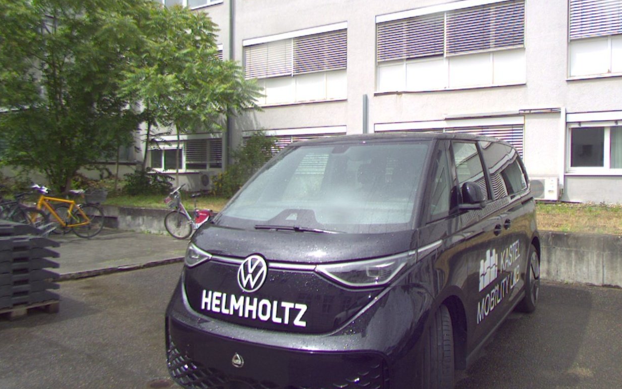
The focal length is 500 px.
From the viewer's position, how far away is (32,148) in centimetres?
1497

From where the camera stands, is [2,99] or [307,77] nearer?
[2,99]

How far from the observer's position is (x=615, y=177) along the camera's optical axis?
36.2 ft

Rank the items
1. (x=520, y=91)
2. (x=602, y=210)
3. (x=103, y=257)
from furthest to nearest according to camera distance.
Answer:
(x=520, y=91) > (x=602, y=210) > (x=103, y=257)

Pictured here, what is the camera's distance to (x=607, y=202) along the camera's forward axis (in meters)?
10.4

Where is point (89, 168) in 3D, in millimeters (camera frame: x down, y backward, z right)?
(-781, -15924, -6838)

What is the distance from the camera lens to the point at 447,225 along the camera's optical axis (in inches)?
123

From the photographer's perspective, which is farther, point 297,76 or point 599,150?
point 297,76

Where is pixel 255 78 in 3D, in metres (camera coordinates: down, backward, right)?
(-3.15, -14.08, -1.52)

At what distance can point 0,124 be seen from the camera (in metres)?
15.3

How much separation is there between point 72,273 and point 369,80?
9795 millimetres

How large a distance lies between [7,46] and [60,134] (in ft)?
7.90

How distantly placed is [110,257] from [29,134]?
785 cm

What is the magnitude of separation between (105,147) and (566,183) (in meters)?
12.9

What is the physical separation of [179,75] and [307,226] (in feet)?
37.4

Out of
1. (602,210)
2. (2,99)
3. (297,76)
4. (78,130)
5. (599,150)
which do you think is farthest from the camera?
(297,76)

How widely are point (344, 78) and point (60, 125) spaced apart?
8.23 metres

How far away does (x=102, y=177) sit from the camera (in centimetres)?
1948

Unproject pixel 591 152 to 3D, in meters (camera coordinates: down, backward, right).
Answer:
(-0.96, -11.45, 6.69)

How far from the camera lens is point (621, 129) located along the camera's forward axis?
1122 centimetres

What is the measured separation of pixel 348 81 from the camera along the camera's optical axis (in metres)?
15.0

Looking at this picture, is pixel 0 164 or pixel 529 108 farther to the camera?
pixel 0 164

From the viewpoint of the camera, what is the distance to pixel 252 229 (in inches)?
133
